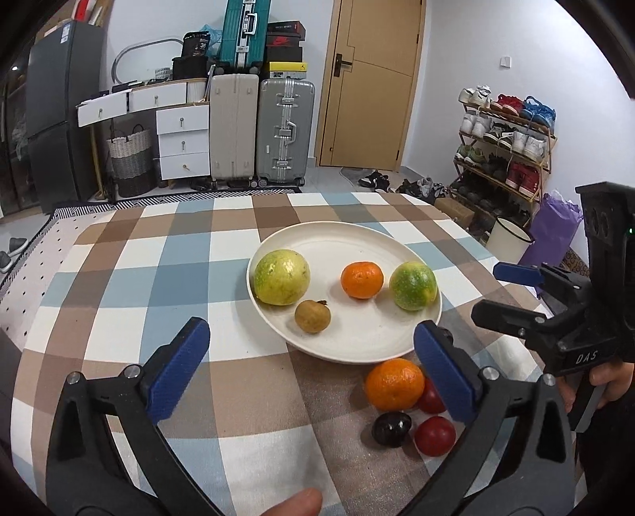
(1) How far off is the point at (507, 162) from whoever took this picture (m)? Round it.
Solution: 1.26
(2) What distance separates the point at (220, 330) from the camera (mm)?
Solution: 227
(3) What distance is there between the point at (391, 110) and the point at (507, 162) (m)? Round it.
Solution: 1.41
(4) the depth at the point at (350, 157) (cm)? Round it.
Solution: 248
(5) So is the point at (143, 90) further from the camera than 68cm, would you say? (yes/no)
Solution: yes
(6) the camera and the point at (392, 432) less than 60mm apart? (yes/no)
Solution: no
